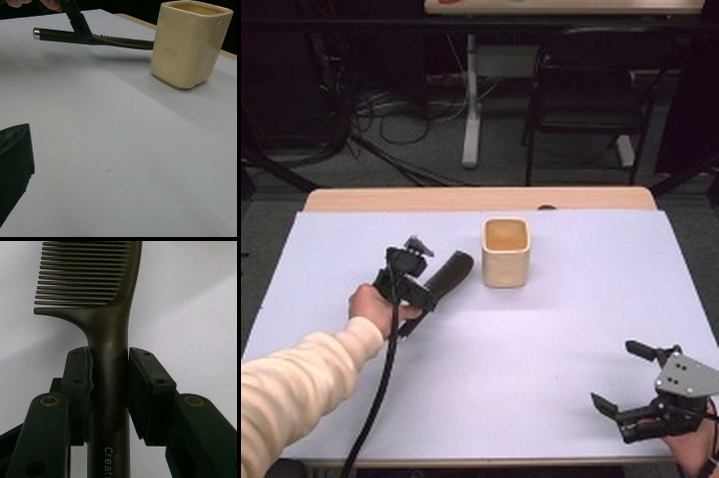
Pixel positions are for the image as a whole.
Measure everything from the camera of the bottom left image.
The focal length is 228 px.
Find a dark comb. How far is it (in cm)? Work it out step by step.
Pixel: (102, 283)
Edges: (39, 274), (124, 274)
Size in pixels = 124 - 39 = 85 px
Physical size ≈ 3.7 cm
Distance from the camera = focal length · physical size / size in pixels = 228 · 3.7 / 85 = 9.9 cm
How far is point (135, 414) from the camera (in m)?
0.088
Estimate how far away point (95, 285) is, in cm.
9.7
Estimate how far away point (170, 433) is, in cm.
7.6
